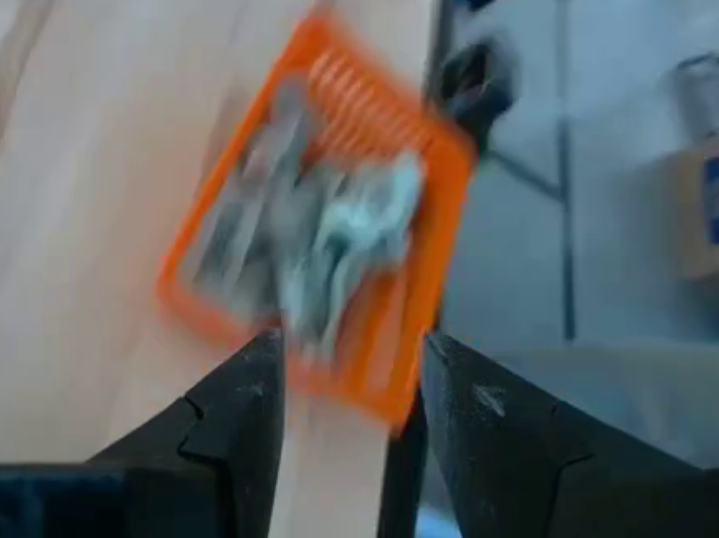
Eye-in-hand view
Looking through the camera, pixel (66, 444) is about one hundred eighty-seven millimetres away.
Comparing pixel (225, 519) with pixel (242, 164), the nearer to the camera is pixel (225, 519).
The distance between the lens and pixel (476, 385) is eighty-three millimetres.
From where the picture was taken, pixel (569, 316) is about one thousand nine hundred forty-nine millimetres away.
